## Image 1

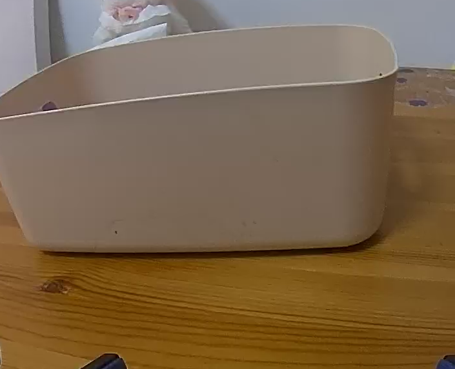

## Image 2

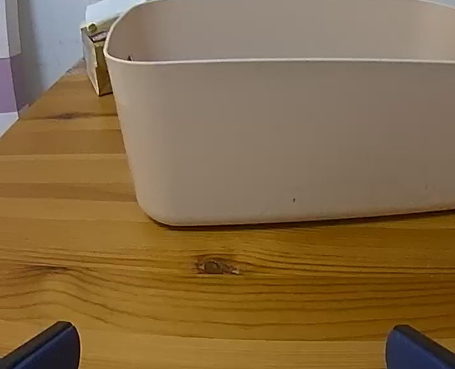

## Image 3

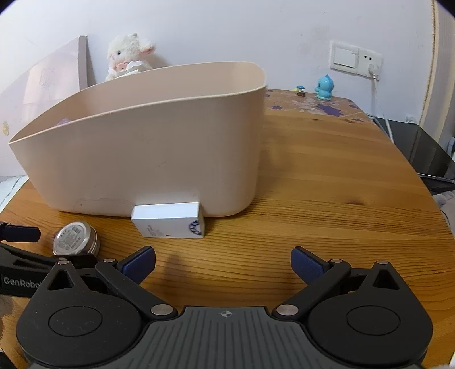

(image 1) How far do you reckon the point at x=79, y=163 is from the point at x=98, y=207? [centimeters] 3.4cm
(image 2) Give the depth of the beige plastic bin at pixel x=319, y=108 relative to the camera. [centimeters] 25.2cm
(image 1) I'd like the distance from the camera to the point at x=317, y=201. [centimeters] 27.7cm
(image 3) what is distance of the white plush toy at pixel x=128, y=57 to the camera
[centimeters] 43.1cm
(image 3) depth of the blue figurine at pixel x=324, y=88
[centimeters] 46.4cm
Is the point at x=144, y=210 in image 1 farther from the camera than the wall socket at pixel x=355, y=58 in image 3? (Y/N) N
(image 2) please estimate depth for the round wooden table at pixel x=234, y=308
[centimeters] 25.5cm
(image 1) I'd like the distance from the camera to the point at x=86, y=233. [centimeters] 32.7cm
